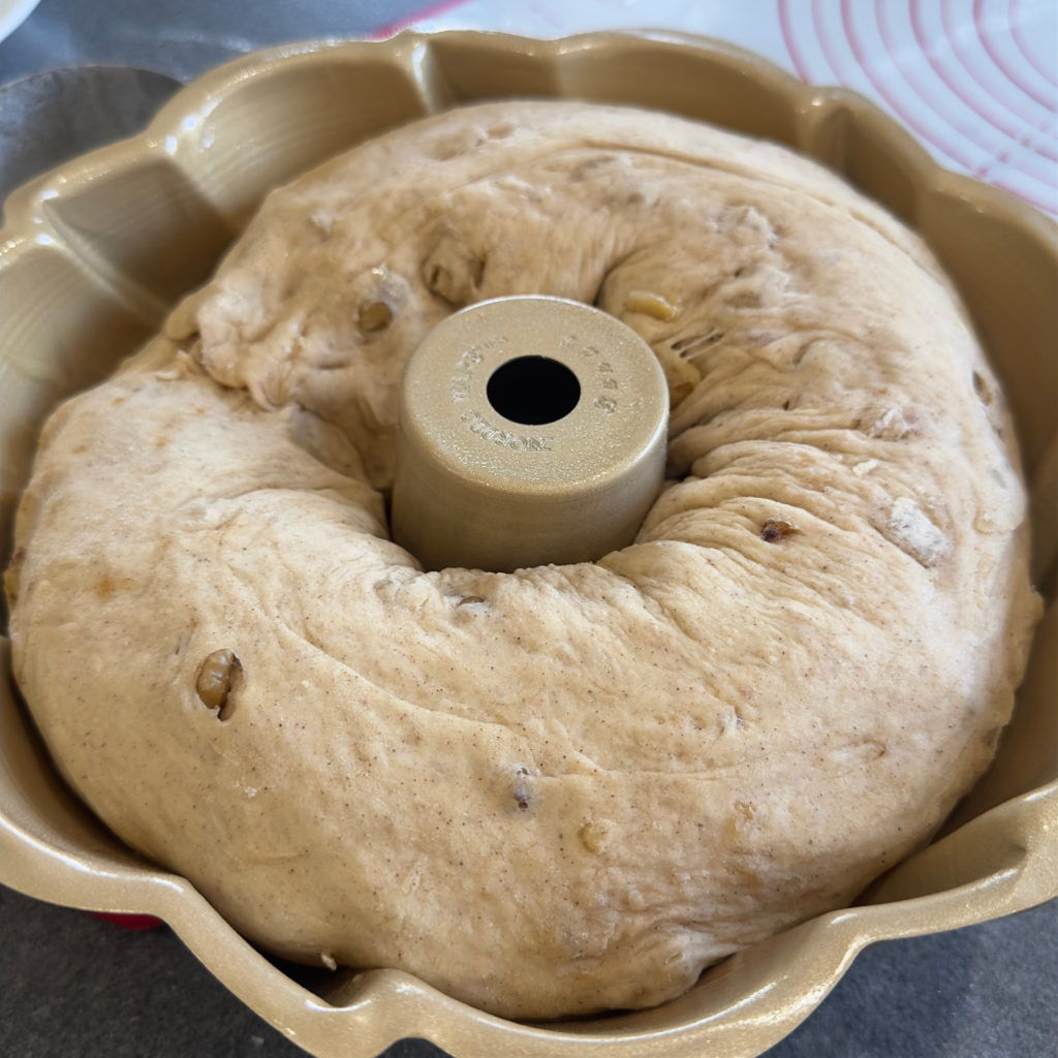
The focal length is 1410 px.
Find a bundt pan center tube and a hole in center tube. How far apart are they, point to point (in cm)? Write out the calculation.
Bundt pan center tube: at (528, 436), depth ≈ 29.9 cm
Hole in center tube: at (533, 391), depth ≈ 31.8 cm
Difference across the image ≈ 1.2 cm
Depth difference = 31.8 - 29.9 = 1.9 cm
Total distance = sqrt(difference across the image^2 + depth difference^2) = sqrt(1.2^2 + 1.9^2) = 2.2 cm
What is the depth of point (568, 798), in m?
0.269
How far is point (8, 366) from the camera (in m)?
0.350
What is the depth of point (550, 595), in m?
0.290
